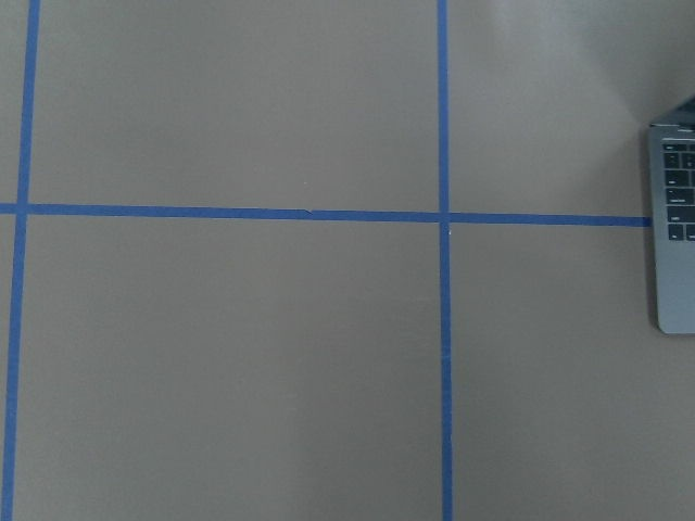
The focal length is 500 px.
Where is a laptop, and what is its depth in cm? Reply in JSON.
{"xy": [671, 130], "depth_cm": 51.9}
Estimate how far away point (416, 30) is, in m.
0.51
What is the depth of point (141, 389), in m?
0.47
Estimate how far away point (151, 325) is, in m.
0.48
